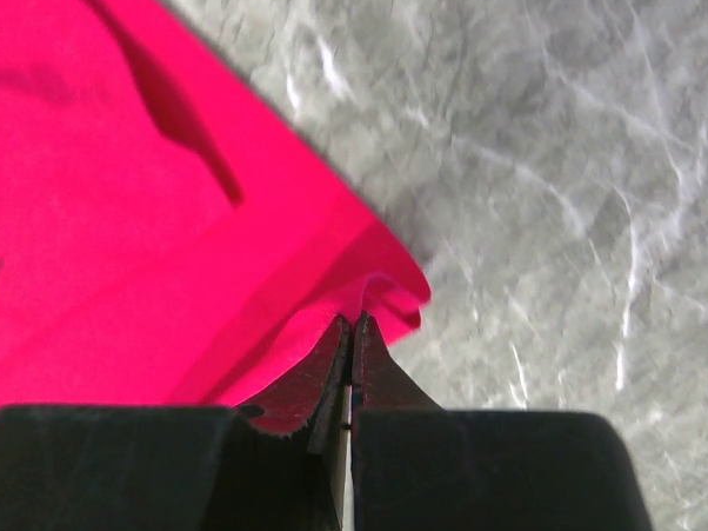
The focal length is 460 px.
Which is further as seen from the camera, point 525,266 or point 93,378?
point 93,378

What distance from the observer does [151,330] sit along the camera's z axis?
21.2 cm

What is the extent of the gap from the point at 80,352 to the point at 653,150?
25.8cm

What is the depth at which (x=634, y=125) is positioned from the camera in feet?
0.521

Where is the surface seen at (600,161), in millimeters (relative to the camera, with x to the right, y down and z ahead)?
(90, -38, 165)

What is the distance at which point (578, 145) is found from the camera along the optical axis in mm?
163

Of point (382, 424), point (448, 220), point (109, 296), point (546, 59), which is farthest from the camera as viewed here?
point (109, 296)

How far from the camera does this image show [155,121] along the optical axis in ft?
0.564

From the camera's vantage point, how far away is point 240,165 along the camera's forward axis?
0.176m

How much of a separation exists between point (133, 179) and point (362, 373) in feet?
0.443

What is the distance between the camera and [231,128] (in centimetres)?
17.1

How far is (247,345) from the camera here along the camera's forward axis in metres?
0.210

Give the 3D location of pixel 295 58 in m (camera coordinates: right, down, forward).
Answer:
(-0.020, -0.071, 0.159)

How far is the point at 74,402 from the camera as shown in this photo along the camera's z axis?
233mm

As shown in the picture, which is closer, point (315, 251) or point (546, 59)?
point (546, 59)

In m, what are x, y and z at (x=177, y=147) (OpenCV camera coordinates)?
(-0.066, -0.044, 0.175)

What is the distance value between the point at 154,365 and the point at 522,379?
172 mm

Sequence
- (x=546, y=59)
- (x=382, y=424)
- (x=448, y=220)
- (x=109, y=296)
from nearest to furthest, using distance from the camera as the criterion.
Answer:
(x=382, y=424) < (x=546, y=59) < (x=448, y=220) < (x=109, y=296)

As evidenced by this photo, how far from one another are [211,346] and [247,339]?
0.060 ft

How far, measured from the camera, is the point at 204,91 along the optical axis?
0.544ft

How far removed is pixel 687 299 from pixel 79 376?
0.278 m

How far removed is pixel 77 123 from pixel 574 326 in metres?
0.213

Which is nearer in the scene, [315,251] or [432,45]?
[432,45]
